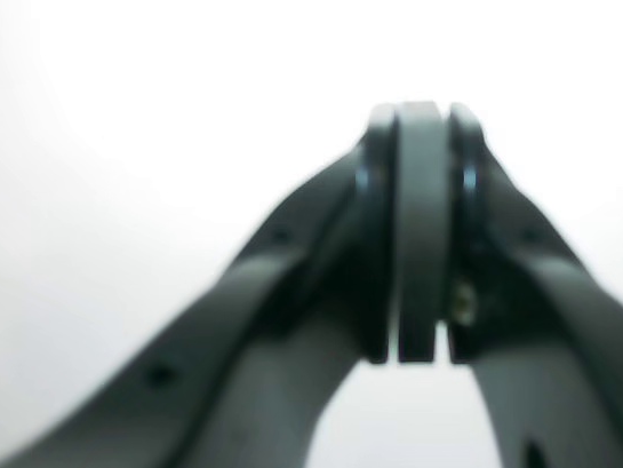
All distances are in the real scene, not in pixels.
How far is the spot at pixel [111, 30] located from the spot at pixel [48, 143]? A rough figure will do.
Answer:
7 centimetres.
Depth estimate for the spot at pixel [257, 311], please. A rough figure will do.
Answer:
8 centimetres.
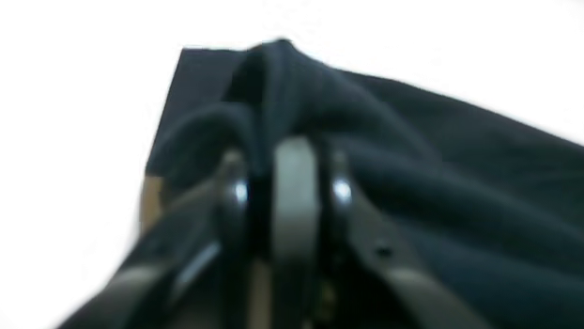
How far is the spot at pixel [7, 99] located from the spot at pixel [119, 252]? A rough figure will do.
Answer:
11 centimetres.
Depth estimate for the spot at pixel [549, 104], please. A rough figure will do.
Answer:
40 centimetres.
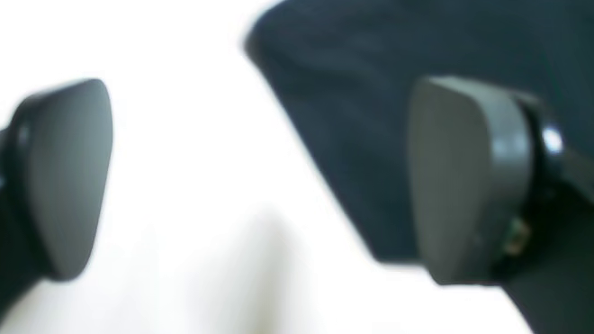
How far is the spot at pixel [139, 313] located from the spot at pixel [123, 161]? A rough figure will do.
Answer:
5 centimetres.
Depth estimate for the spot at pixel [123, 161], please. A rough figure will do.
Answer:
15 centimetres.
